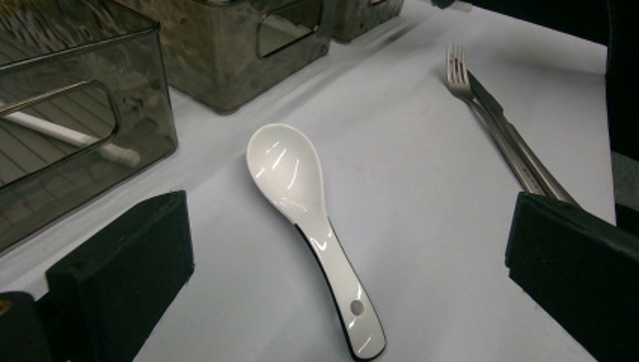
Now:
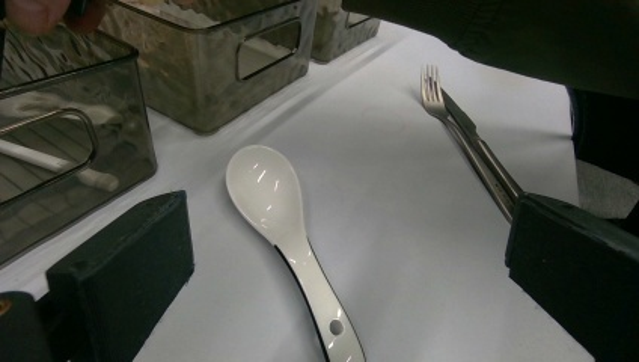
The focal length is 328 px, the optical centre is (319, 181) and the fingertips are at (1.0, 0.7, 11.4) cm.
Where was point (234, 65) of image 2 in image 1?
[255, 43]
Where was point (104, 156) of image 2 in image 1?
[126, 132]
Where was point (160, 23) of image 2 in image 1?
out of view
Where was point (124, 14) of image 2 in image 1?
out of view
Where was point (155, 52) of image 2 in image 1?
[177, 28]
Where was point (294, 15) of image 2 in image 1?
out of view
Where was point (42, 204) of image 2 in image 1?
[68, 178]
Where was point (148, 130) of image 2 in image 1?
[169, 107]
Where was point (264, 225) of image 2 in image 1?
[284, 203]
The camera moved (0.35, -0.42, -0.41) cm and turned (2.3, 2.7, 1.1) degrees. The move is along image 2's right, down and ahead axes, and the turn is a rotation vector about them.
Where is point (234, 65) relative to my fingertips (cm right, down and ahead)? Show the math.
Match in image 1: (255, 43)
Lens distortion: small
Without the rotation = (255, 43) rotated by (-2.3, -2.7, -1.1) degrees = (237, 58)
Shift in y = 58 - 65 = -7 px, too small to triangulate
Depth ≈ 22.7 cm
Right of the camera = (x - centre x) · depth / focal length = (234 - 319) · 22.7 / 328 = -5.9 cm
Down from the camera = (y - centre y) · depth / focal length = (65 - 181) · 22.7 / 328 = -8.0 cm
Offset = (right, down, depth) - fingertips = (-5.9, -8.0, 22.7) - (1.0, 0.7, 11.4) = (-6.9, -8.7, 11.3) cm
Between the fingers? no
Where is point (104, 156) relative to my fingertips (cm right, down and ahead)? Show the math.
Match in image 1: (126, 132)
Lens distortion: small
Without the rotation = (126, 132) rotated by (-2.3, -2.7, -1.1) degrees = (105, 148)
Shift in y = 148 - 156 = -8 px, too small to triangulate
Depth ≈ 17.0 cm
Right of the camera ≈ -11.3 cm
Down from the camera ≈ -1.3 cm
Offset = (right, down, depth) - fingertips = (-11.3, -1.3, 17.0) - (1.0, 0.7, 11.4) = (-12.3, -2.0, 5.6) cm
Between the fingers? no
